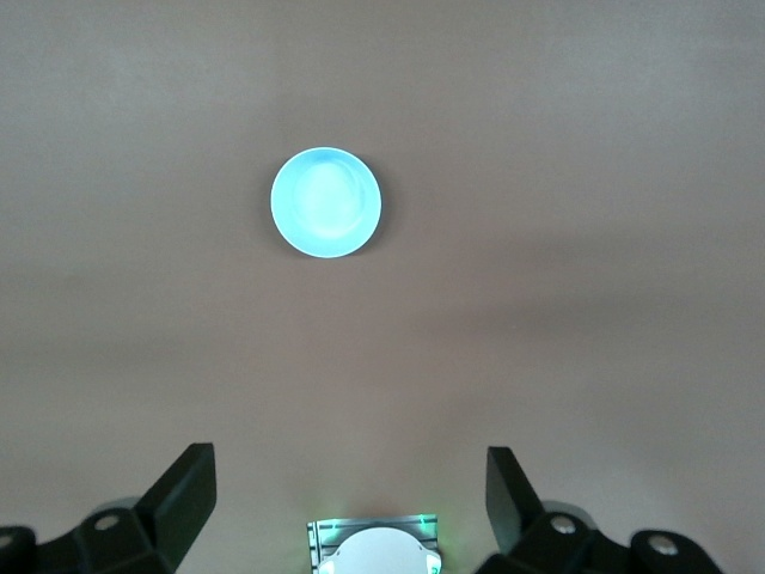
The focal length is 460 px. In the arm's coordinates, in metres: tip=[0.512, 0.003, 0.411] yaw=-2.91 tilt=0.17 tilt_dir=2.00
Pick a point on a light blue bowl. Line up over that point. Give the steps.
Light blue bowl: at (325, 191)
Spot straight below the gripper: (360, 248)
Offset right in the picture ≈ -0.040 m
Offset up in the picture ≈ 0.061 m
Picture right, in the arm's axes = (cos(yaw), sin(yaw)) = (cos(-2.91), sin(-2.91)) = (-0.973, -0.230)
Picture up, in the arm's axes = (-sin(yaw), cos(yaw)) = (0.230, -0.973)
Move = offset right × picture right + offset up × picture up = -0.040 × (-0.973, -0.230) + 0.061 × (0.230, -0.973) = (0.053, -0.050) m
Goal = tip + move = (0.512, 0.003) + (0.053, -0.050) = (0.565, -0.047) m
Length of the move = √(0.053² + (-0.050)²) = 0.073 m
Lined up to begin with (within 0.02 m)? 0.073 ≥ 0.02, so no
